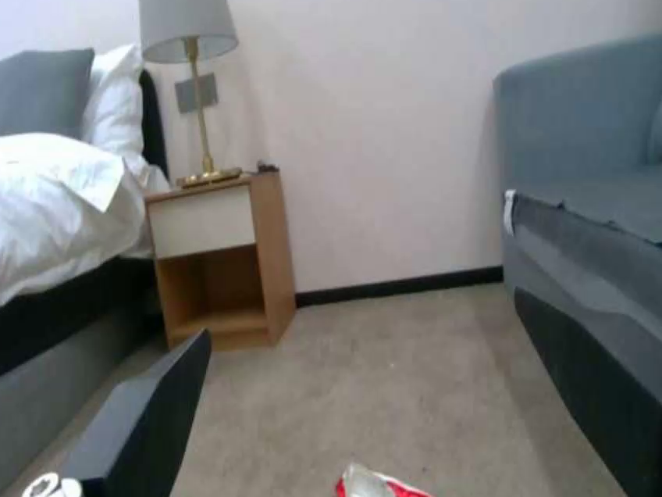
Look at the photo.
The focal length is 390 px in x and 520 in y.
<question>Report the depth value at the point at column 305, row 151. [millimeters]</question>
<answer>1476 mm</answer>
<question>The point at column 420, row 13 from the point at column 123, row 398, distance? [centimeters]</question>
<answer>144.4 cm</answer>
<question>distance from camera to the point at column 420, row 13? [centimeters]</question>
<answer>133.6 cm</answer>
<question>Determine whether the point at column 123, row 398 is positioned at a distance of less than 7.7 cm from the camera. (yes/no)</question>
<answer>no</answer>
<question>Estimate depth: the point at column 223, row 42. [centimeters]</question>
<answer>130.8 cm</answer>
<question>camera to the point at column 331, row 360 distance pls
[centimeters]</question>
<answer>110.6 cm</answer>
